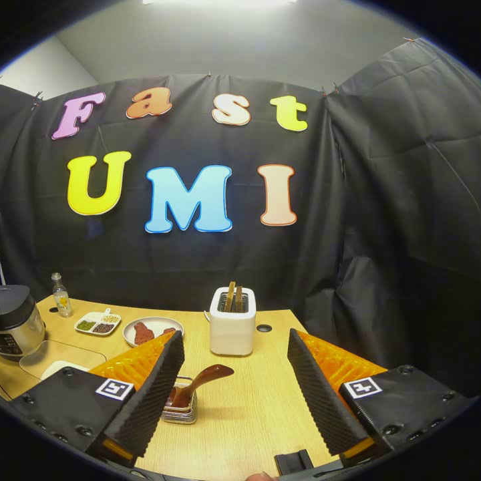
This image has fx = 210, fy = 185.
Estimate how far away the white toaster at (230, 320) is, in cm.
54.5
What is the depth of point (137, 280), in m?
0.845
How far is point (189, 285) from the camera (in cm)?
87.7
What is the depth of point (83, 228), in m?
0.765
